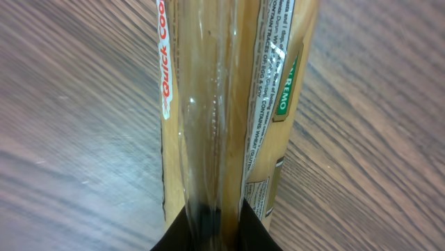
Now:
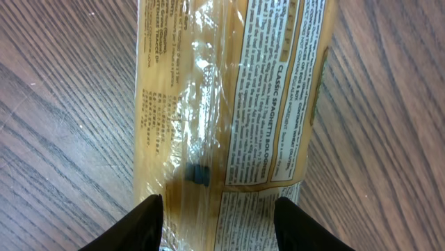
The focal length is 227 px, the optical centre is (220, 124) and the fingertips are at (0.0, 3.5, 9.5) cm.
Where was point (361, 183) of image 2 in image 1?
[320, 158]
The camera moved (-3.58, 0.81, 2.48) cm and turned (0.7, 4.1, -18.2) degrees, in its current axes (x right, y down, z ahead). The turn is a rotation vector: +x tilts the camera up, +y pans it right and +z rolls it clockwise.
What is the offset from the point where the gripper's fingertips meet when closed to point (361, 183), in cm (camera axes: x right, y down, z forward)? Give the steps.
Same point in image 1: (320, 158)
Lens distortion: small
With the camera's turn undone = (320, 158) rotated by (-0.7, -4.1, 18.2) degrees = (286, 186)
Shift in x = 286 - 361 = -75 px
Pixels from centre = 286 - 220 = 66 px
Depth = (focal length × move right - pixels from centre × move ahead) / shift = (227 × (-3.58) - 66 × 2.48) / (-75) = (-812.66 - 163.68) / (-75) = -976.34 / (-75) = 13.0 cm
Right of the camera = (x - centre x) × depth / focal length = (361 - 220) × 13.0 / 227 = 8.1 cm
Down from the camera = (y - centre y) × depth / focal length = (183 - 124) × 13.0 / 227 = 3.4 cm
Offset = (right, down, depth) - fingertips = (8.1, 3.4, 13.0) - (0.0, 3.5, 9.5) = (8.1, -0.1, 3.5) cm
Would the fingertips close on that exact spot? no
